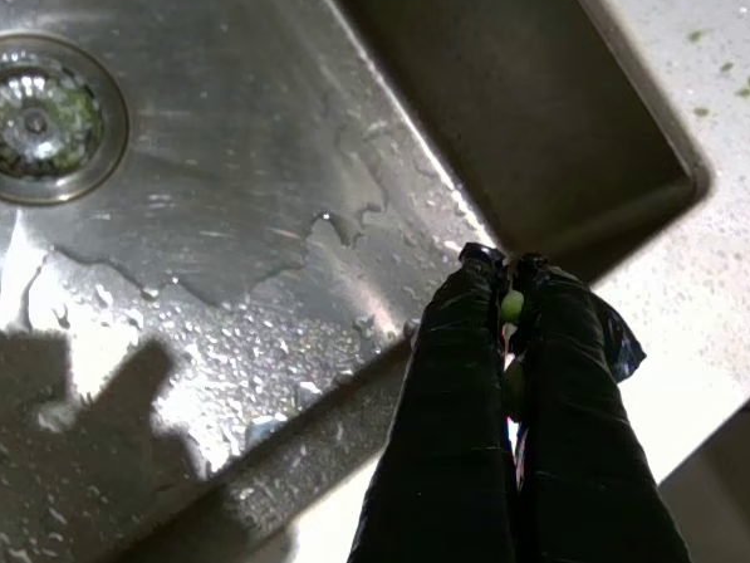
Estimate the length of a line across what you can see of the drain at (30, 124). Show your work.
Actual size ≈ 11.6 cm
Endpoints: (30, 35), (30, 202)
Size in the image = 202 - 35 = 167 px
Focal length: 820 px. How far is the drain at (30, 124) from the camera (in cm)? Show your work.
Distance = focal length × actual size / size in the image = 820 × 11.6 / 167 = 57.0 cm
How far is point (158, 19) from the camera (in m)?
0.584
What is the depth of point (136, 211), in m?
0.566
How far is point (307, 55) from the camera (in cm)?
61.6
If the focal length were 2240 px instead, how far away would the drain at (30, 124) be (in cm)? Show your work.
Distance = focal length × actual size / size in the image = 2240 × 11.6 / 167 = 155.6 cm
